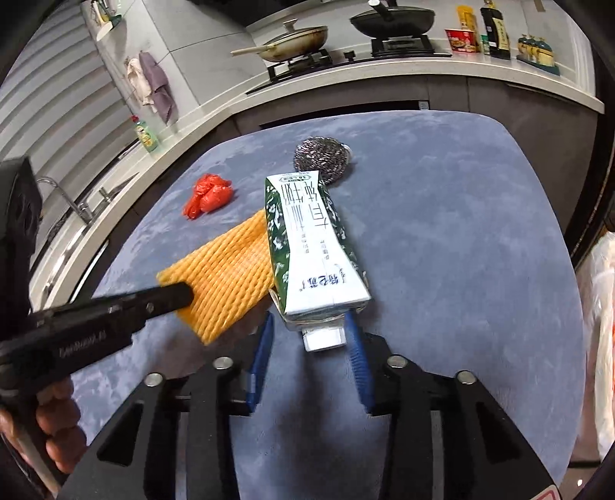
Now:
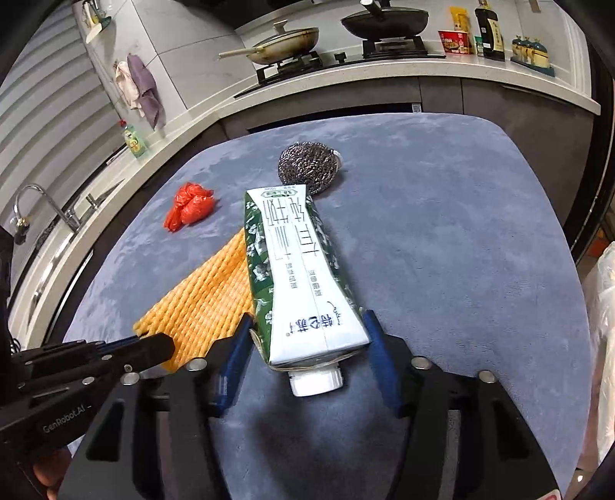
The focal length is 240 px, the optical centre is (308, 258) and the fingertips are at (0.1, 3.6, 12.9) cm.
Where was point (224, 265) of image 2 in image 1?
[247, 233]
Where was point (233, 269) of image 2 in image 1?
[255, 239]
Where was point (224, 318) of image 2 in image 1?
[243, 278]
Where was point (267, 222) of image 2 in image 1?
[285, 202]
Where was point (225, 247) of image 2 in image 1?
[249, 220]
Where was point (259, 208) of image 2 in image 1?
[277, 191]
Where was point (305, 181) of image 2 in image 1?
[318, 170]
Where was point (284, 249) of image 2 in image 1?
[299, 223]
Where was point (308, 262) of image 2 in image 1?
[319, 233]
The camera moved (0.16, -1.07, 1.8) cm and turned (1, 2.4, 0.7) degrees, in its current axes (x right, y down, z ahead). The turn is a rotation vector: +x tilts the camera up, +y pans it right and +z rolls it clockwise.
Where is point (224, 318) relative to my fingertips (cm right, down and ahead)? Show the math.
Same point in image 1: (243, 278)
Lens distortion: too large to triangulate
Depth by eye ~ 15.0 cm
Right of the camera ~ -5.7 cm
Down from the camera ~ 4.0 cm
From the fingertips = (right, down, depth) - fingertips = (-5.7, 4.0, 15.0) - (0.1, 3.6, 12.9) = (-5.8, 0.4, 2.1) cm
Would the fingertips close on that exact spot? no
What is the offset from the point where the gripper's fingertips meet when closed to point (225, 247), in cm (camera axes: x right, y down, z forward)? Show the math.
Same point in image 1: (249, 220)
Lens distortion: too large to triangulate
Depth by eye ~ 17.8 cm
Right of the camera ~ -6.4 cm
Down from the camera ~ -0.9 cm
From the fingertips = (right, down, depth) - fingertips = (-6.4, -0.9, 17.8) - (0.1, 3.6, 12.9) = (-6.5, -4.5, 4.9) cm
Would the fingertips close on that exact spot? no
